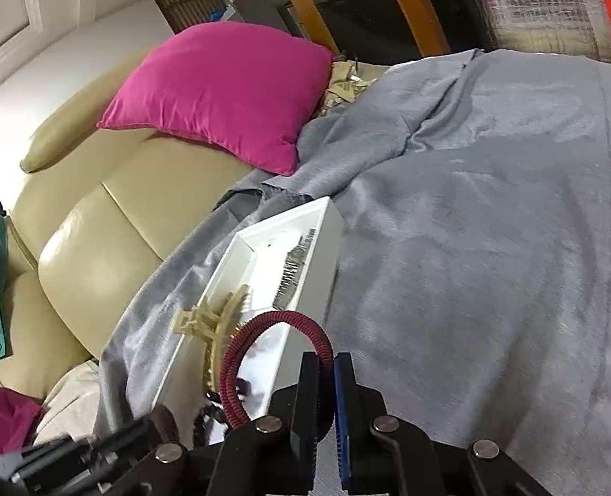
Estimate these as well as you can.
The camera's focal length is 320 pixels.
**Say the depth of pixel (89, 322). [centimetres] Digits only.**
46.7

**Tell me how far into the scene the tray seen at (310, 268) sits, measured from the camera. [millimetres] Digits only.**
266

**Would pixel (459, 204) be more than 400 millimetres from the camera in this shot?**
no

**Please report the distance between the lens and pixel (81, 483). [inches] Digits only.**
3.7

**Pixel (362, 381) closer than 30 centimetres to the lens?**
yes

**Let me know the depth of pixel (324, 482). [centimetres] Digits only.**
15.7

